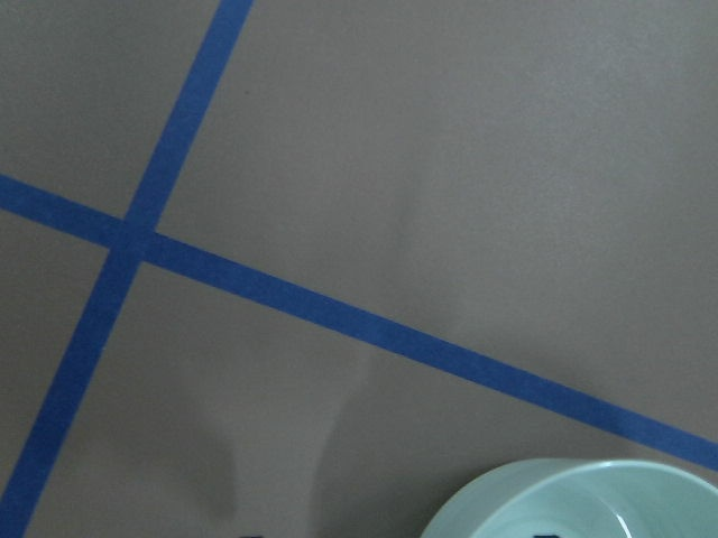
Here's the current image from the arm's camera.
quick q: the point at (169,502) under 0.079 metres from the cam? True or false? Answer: false
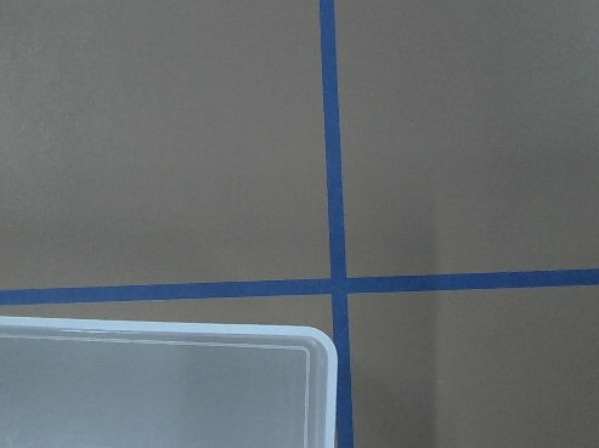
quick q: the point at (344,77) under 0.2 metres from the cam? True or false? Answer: false
